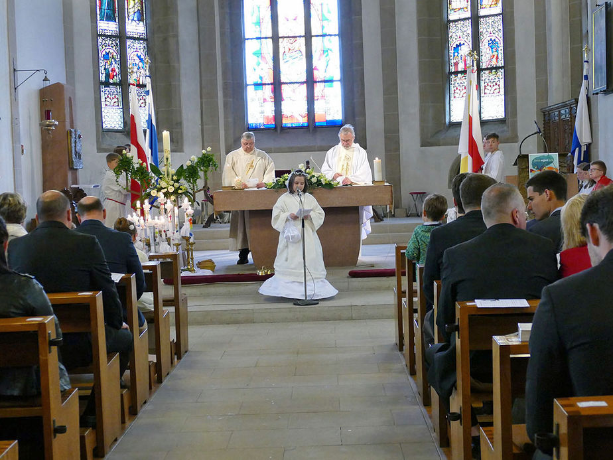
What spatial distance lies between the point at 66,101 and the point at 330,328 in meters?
8.09

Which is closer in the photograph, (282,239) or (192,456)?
(192,456)

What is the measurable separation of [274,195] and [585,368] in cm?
701

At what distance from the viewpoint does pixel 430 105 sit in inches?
610

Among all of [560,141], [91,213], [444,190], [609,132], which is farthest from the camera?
[444,190]

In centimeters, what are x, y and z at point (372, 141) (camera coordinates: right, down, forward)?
(139, -187, 1564)

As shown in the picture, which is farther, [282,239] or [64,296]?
[282,239]

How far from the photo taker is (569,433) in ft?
5.22

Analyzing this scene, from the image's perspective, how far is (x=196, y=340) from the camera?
667 centimetres

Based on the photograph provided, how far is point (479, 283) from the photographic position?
3.30m

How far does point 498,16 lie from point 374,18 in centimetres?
252

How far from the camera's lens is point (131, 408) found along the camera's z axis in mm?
4547

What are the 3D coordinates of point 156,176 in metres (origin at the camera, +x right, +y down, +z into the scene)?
(-1.78, -0.64, 8.85)

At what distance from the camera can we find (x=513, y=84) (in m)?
14.8

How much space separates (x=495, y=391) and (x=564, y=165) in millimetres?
8566

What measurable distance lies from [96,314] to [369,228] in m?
6.08

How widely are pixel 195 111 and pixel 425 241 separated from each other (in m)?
11.3

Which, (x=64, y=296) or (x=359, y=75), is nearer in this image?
(x=64, y=296)

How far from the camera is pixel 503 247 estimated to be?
10.7 ft

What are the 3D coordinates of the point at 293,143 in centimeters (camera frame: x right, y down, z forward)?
(-28, -185, 1595)

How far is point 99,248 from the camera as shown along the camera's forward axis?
3936mm

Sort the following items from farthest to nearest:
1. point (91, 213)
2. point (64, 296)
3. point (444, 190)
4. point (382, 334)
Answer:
point (444, 190)
point (382, 334)
point (91, 213)
point (64, 296)

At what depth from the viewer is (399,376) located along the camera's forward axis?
525cm
